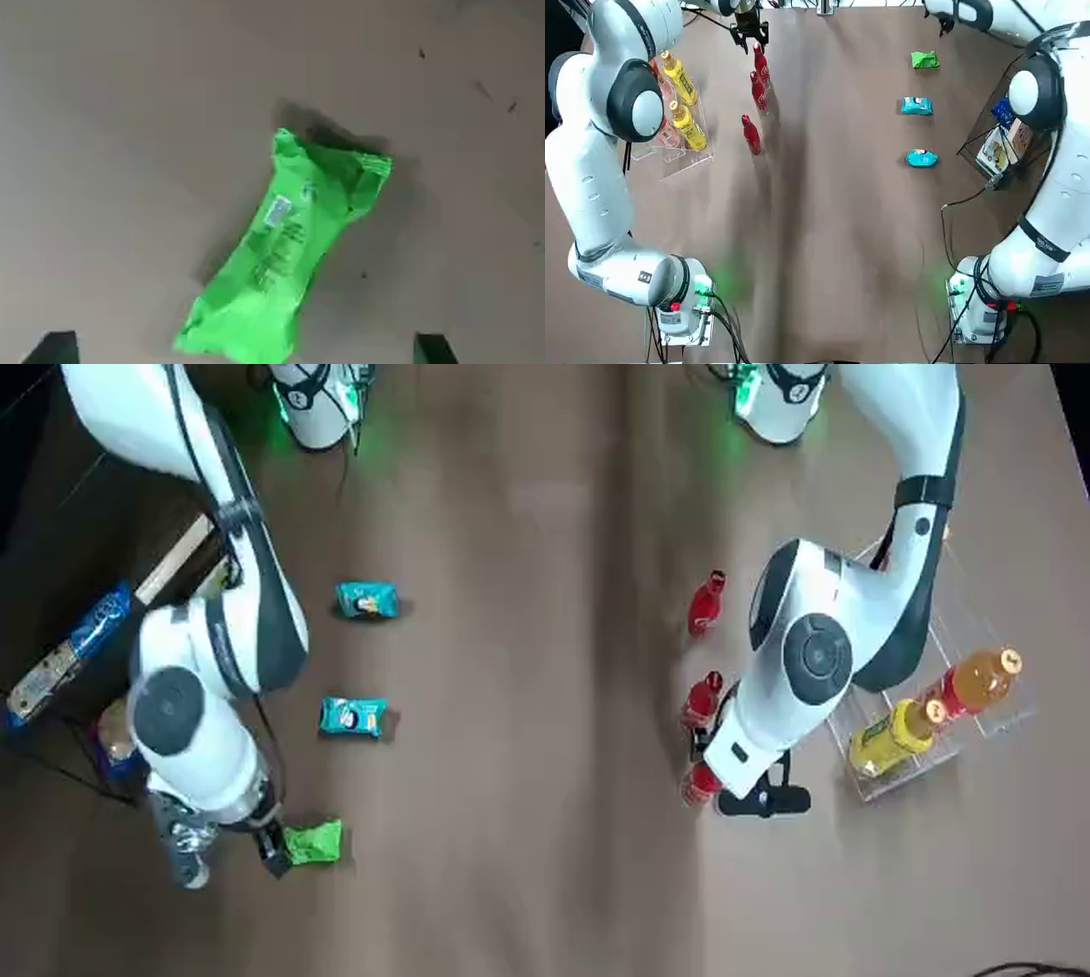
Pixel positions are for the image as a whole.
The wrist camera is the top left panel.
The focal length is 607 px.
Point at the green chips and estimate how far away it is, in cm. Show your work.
Position in the image: (282, 253)
Edge pixels: (231, 360), (335, 148)
Span in the image = √((335 − 231)² + (360 − 148)²) = 236 px
Actual span ≈ 11.7 cm
Depth = focal length × actual span / span in the image = 607 × 11.7 / 236 = 30.1 cm
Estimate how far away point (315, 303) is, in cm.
32.6
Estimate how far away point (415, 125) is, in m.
0.331
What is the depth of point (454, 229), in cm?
32.7
